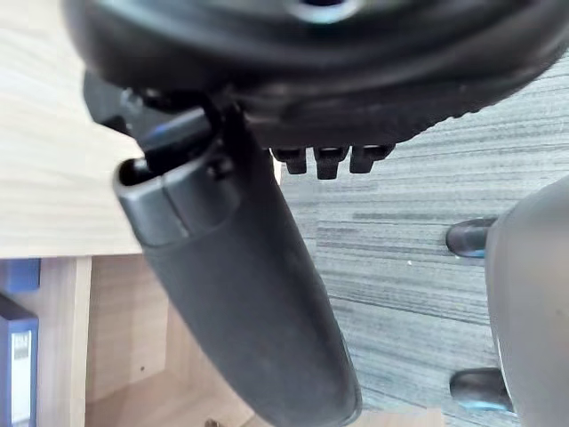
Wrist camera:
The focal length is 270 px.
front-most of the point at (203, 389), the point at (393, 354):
The point at (393, 354).
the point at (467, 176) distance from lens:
51.4 cm.
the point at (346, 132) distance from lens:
6.2 cm.
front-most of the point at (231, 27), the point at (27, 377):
The point at (231, 27).
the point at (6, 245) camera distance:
26.6 cm.
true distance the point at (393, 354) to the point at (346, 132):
63.3 cm.
